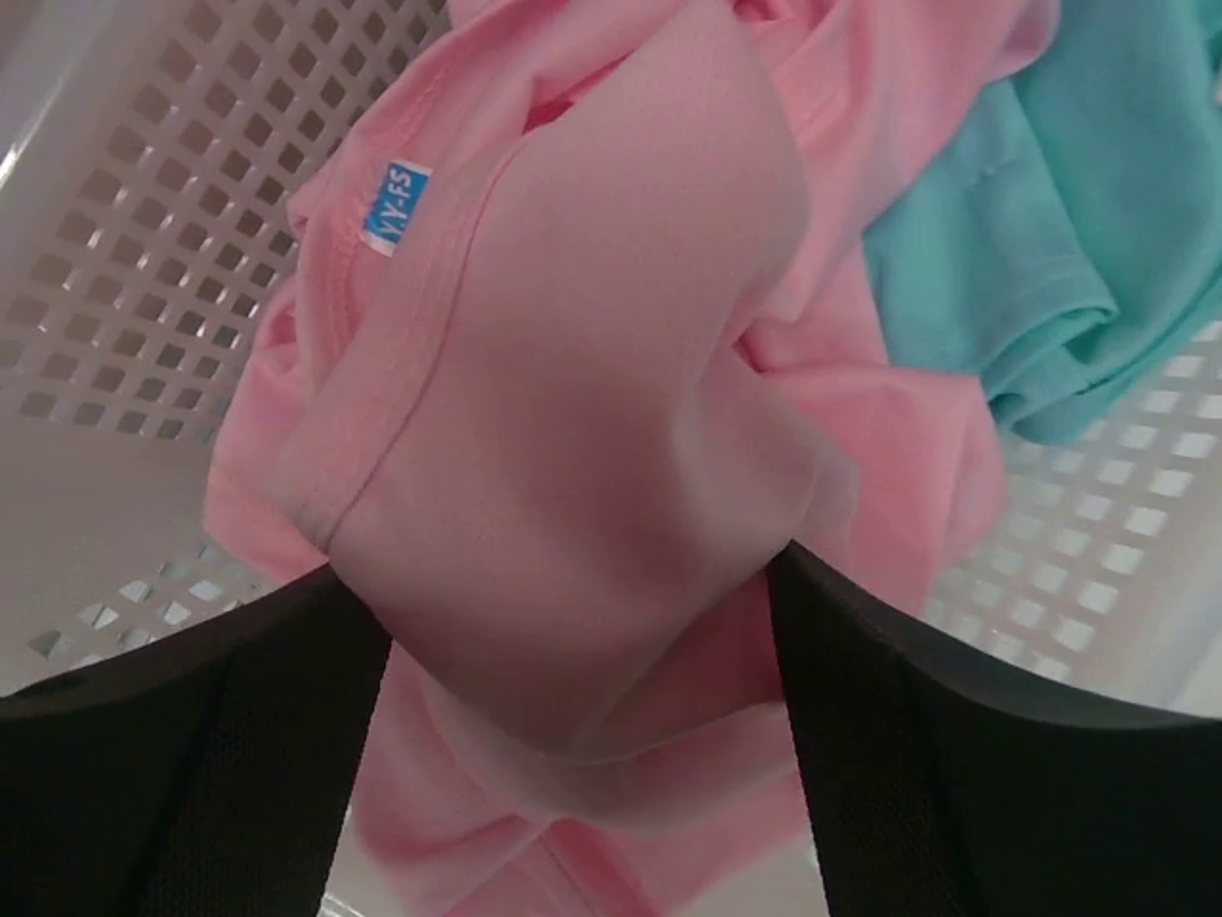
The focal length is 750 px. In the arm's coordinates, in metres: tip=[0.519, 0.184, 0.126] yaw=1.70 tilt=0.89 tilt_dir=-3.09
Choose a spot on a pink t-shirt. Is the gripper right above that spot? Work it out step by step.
Pink t-shirt: at (573, 381)
Where the gripper would land: (580, 549)
Offset right in the picture ~ -0.003 m
Offset up in the picture ~ 0.028 m
Picture right, in the arm's axes = (cos(yaw), sin(yaw)) = (cos(1.70), sin(1.70)) = (-0.129, 0.992)
Picture up, in the arm's axes = (-sin(yaw), cos(yaw)) = (-0.992, -0.129)
Move = offset right * picture right + offset up * picture up = -0.003 * (-0.129, 0.992) + 0.028 * (-0.992, -0.129) = (-0.027, -0.007) m
Goal = tip + move = (0.519, 0.184) + (-0.027, -0.007) = (0.492, 0.177) m
Length of the move = sqrt((-0.027)**2 + (-0.007)**2) = 0.028 m
Lined up (within 0.02 m)? 0.028 >= 0.02, so no
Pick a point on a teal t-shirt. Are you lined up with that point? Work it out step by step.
Teal t-shirt: at (1070, 249)
Where the gripper would land: (580, 549)
Offset right in the picture ~ 0.125 m
Offset up in the picture ~ 0.072 m
Picture right, in the arm's axes = (cos(yaw), sin(yaw)) = (cos(1.70), sin(1.70)) = (-0.129, 0.992)
Picture up, in the arm's axes = (-sin(yaw), cos(yaw)) = (-0.992, -0.129)
Move = offset right * picture right + offset up * picture up = 0.125 * (-0.129, 0.992) + 0.072 * (-0.992, -0.129) = (-0.088, 0.115) m
Goal = tip + move = (0.519, 0.184) + (-0.088, 0.115) = (0.431, 0.299) m
Length of the move = sqrt((-0.088)**2 + 0.115**2) = 0.145 m
Lined up (within 0.02 m)? 0.145 >= 0.02, so no
